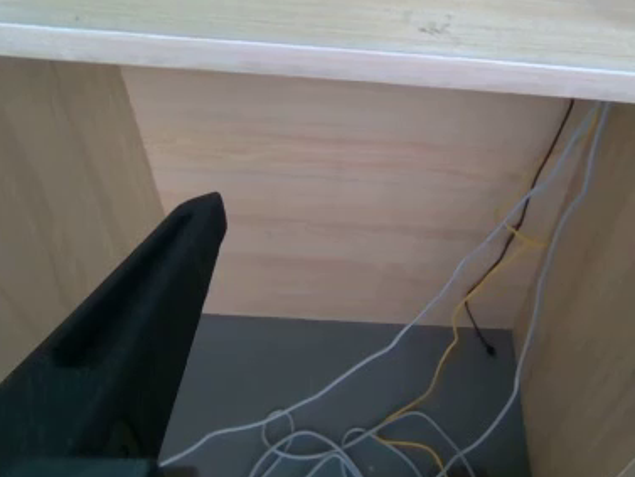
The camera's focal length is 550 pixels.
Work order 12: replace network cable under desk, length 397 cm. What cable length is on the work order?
397 cm
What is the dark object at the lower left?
A black gripper finger
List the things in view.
A wooden desk, white, yellow and black cables, a grey floor and a black gripper finger.
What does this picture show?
A black gripper finger reaches toward the space under a wooden desk, where white, yellow and black cables hang down and lie on a grey floor.
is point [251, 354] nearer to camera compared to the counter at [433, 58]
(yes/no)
no
